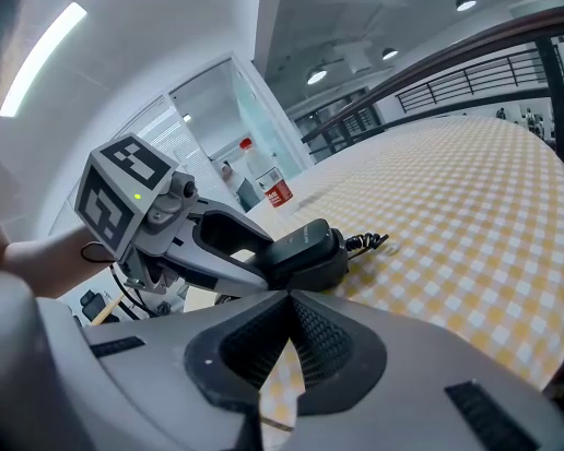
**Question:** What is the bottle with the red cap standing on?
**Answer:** The checkered table covering

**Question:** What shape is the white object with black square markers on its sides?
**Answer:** It is shaped like a cube.

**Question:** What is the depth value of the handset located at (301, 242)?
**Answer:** approx. 0.16 m

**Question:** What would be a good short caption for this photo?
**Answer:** Gripper holding a black corded device at a table

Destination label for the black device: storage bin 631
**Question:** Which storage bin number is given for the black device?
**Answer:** The black device should go in storage bin 631.

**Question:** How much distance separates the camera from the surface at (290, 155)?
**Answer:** approx. 1.90 m

